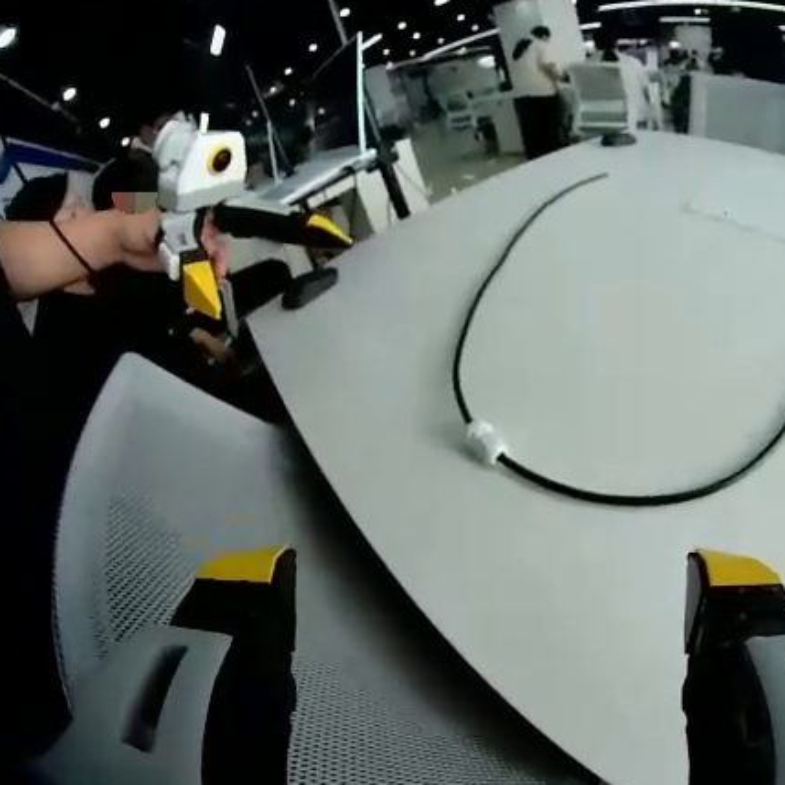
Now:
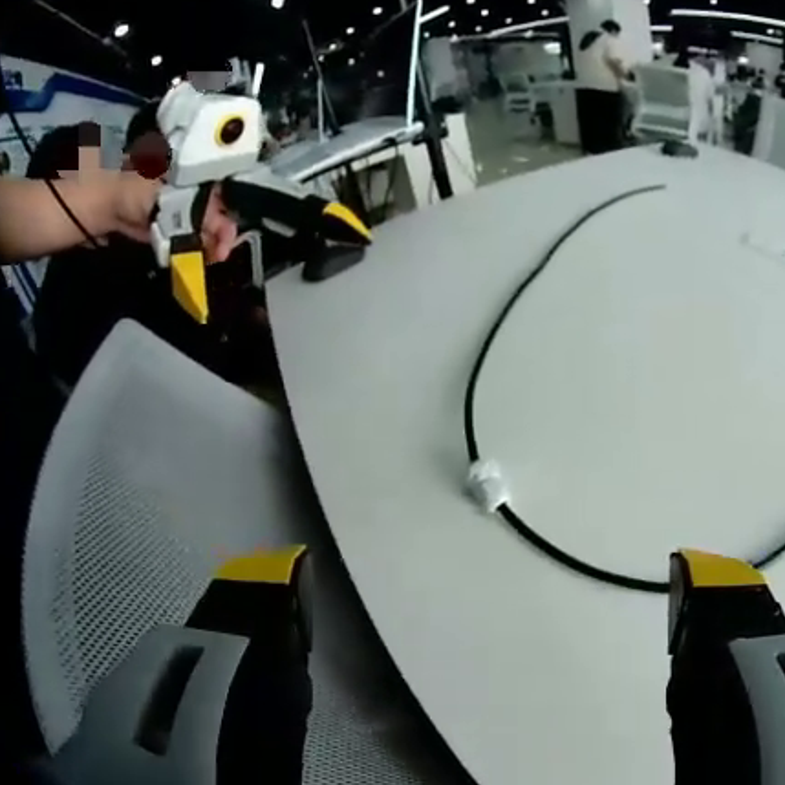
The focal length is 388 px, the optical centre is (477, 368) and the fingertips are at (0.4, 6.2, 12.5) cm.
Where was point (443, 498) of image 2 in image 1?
[445, 459]
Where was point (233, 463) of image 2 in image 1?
[242, 475]
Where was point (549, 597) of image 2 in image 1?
[558, 528]
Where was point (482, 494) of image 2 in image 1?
[481, 449]
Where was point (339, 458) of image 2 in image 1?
[345, 448]
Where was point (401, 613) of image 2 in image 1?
[427, 573]
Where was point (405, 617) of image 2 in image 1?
[430, 576]
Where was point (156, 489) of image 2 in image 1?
[175, 500]
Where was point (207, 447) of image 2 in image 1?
[216, 463]
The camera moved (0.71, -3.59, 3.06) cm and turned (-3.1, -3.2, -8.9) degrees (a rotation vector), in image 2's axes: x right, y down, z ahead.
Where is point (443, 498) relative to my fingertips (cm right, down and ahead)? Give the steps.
Match in image 1: (445, 459)
Lens distortion: small
Without the rotation = (445, 459) rotated by (3.1, 3.2, 8.9) degrees = (455, 433)
Shift in y = 433 - 498 = -65 px
Pixels from centre = 433 - 368 = 65 px
Depth = (focal length * move down - pixels from centre * move ahead) / shift = (388 * (-3.59) - 65 * 3.06) / (-65) = (-1392.92 - 198.9) / (-65) = -1591.82 / (-65) = 24.5 cm
Right of the camera ~ -2.2 cm
Down from the camera ~ 8.6 cm
From the fingertips = (right, down, depth) - fingertips = (-2.2, 8.6, 24.5) - (0.4, 6.2, 12.5) = (-2.6, 2.4, 12.0) cm
Would closing now pinch that exact spot? no
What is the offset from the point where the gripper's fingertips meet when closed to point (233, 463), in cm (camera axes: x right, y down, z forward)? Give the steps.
Match in image 1: (242, 475)
Lens distortion: too large to triangulate
Depth by eye ~ 27.3 cm
Right of the camera ~ -20.6 cm
Down from the camera ~ 8.0 cm
From the fingertips = (right, down, depth) - fingertips = (-20.6, 8.0, 27.3) - (0.4, 6.2, 12.5) = (-21.0, 1.8, 14.8) cm
Would closing now pinch that exact spot? no
